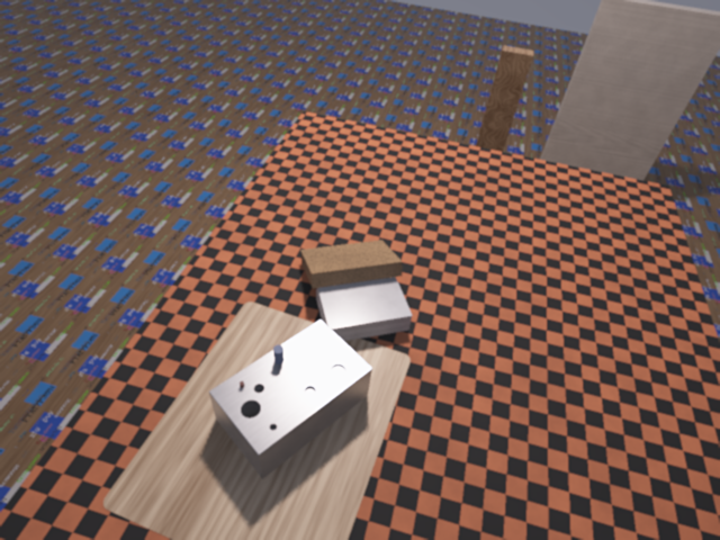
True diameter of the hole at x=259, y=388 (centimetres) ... 1.2
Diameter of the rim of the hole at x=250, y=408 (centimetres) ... 2.2
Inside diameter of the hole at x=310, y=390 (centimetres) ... 1.3
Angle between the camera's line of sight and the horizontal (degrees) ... 45
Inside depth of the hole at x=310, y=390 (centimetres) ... 0.4
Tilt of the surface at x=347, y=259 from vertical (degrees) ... 68
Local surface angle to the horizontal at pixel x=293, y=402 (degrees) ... 0
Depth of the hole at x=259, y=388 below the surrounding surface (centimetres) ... 1.3
